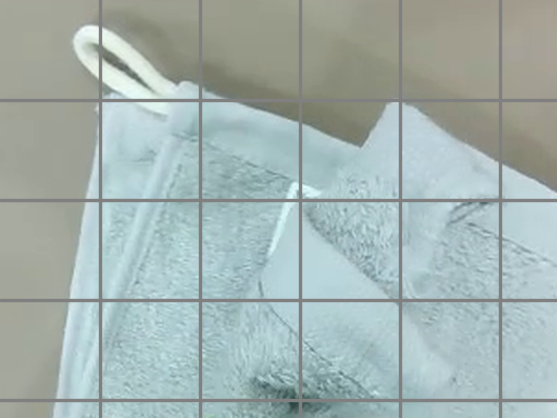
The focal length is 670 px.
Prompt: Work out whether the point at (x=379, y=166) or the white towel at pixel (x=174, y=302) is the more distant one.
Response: white towel at pixel (x=174, y=302)

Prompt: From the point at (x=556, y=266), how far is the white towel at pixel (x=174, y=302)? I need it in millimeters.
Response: 113

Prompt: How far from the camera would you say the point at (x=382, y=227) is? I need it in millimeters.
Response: 164

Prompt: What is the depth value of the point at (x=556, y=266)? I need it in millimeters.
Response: 180

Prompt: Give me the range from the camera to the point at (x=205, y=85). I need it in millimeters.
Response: 203

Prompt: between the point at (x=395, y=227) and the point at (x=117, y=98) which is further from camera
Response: point at (x=117, y=98)

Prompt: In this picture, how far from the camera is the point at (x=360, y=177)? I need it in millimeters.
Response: 166

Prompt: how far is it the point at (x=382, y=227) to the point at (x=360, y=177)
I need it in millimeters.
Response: 14

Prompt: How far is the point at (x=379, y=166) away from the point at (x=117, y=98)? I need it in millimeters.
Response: 83

